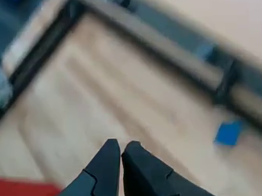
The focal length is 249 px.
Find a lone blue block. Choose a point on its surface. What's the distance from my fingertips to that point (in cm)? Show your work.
Where the fingertips would meet: pixel (124, 150), depth ~ 10.9 cm
Lone blue block: pixel (230, 134), depth ~ 34.6 cm
Forward = object depth - fingertip depth = 34.6 - 10.9 = 23.7 cm
Right of the fingertips ~ 17.2 cm
Down from the fingertips ~ 1.8 cm
Distance = sqrt(forward**2 + right**2 + down**2) = sqrt(23.7**2 + 17.2**2 + 1.8**2) = 29.3 cm
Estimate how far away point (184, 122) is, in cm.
40.3
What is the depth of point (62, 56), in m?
0.623
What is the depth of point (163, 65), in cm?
45.4
